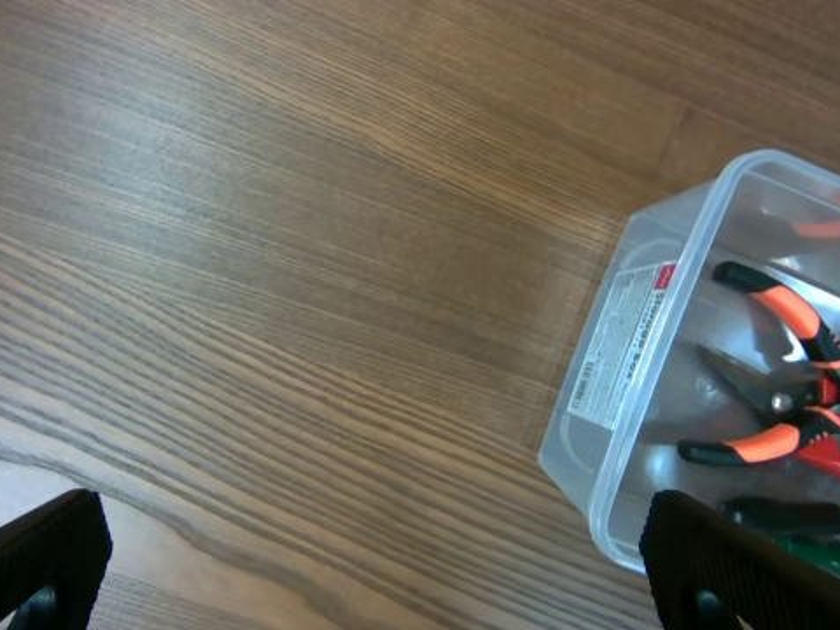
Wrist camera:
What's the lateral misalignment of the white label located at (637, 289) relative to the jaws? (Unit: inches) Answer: Right: 4.8in.
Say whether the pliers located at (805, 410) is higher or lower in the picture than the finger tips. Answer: Higher.
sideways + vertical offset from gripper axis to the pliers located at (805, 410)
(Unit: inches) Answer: Right: 9.7in / down: 4.7in.
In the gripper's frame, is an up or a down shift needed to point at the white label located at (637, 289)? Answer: Down.
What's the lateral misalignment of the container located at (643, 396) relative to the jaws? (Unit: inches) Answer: Right: 4.2in.
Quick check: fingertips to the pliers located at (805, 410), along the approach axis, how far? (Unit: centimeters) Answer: 19.8cm.
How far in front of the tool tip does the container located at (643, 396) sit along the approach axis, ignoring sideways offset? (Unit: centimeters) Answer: 12.1cm.
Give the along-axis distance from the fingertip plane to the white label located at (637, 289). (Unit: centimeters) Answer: 17.6cm.
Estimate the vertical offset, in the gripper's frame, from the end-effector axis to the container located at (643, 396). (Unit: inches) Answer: Down: 2.3in.
